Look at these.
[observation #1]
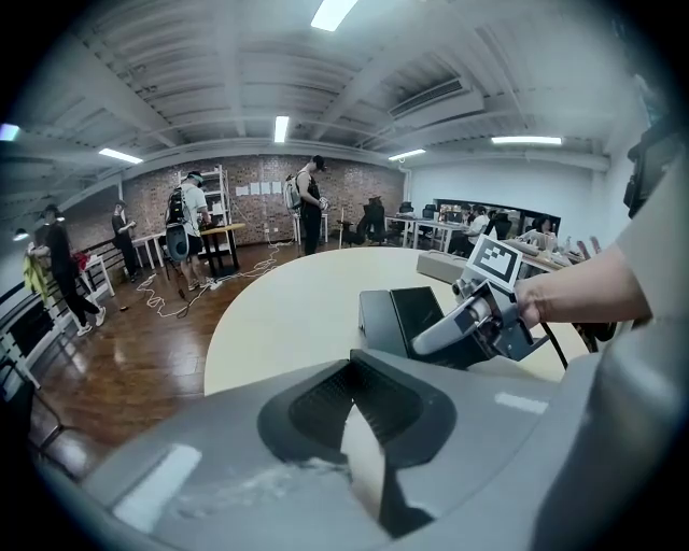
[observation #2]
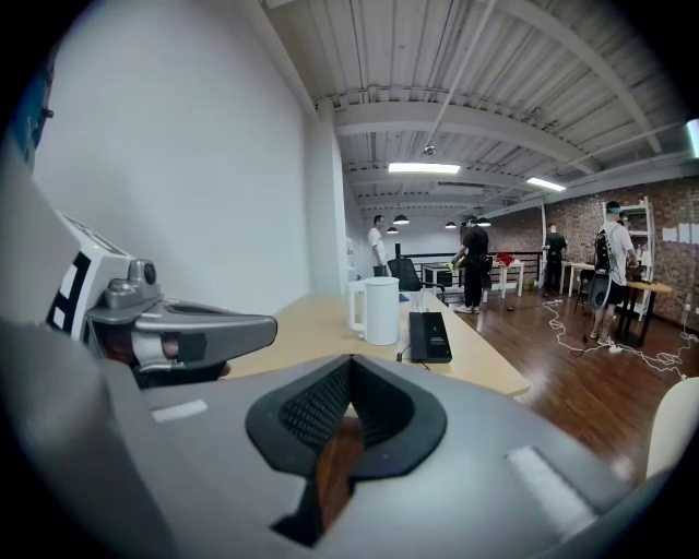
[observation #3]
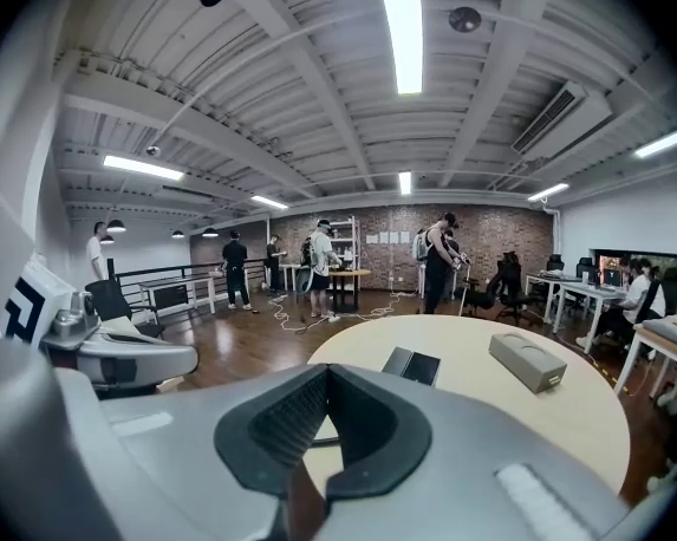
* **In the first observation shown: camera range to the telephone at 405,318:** 0.7 ft
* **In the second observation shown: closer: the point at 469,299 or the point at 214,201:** The point at 214,201
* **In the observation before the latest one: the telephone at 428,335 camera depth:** 1.5 ft
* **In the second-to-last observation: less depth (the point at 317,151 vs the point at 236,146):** The point at 236,146
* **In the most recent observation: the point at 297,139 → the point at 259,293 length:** 12.8 ft
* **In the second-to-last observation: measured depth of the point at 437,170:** 7.3 ft
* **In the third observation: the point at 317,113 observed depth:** 6.3 ft
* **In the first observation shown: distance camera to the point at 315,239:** 7.9 ft
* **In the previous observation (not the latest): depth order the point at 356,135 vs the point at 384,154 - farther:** The point at 384,154
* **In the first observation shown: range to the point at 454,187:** 12.7 ft
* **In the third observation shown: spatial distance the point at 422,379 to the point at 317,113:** 9.3 ft
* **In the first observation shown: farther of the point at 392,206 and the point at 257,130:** The point at 392,206
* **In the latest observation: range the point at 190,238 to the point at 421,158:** 22.8 ft
